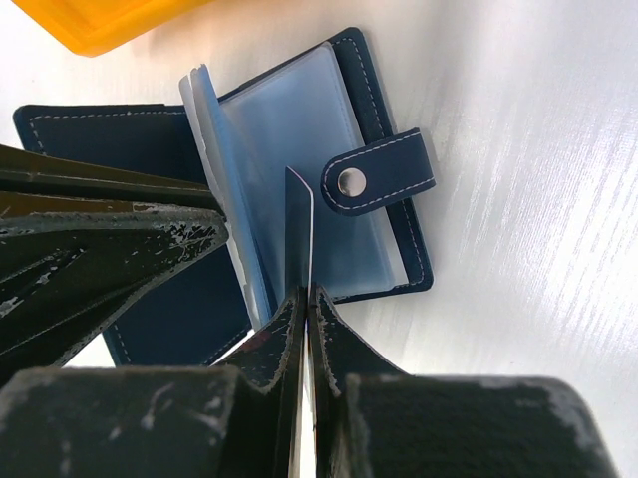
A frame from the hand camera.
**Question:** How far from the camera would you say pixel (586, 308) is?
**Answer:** Roughly 0.138 m.

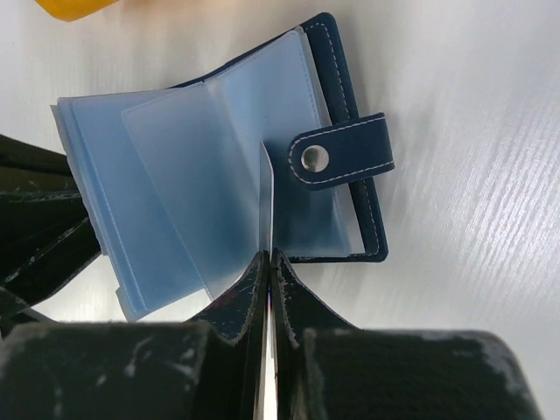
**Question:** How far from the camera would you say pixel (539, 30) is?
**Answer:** Roughly 0.123 m.

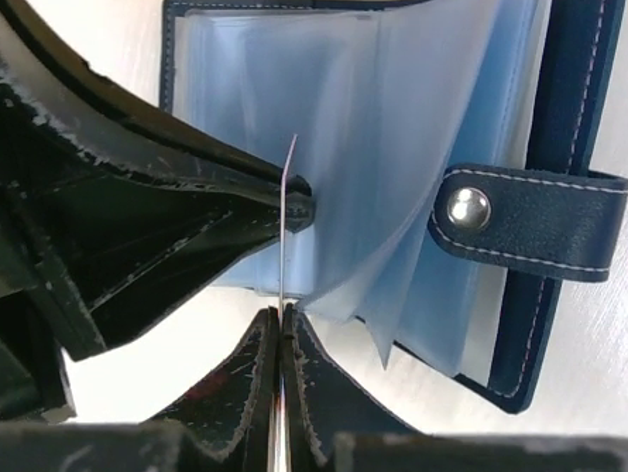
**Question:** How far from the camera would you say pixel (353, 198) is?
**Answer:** Roughly 0.170 m.

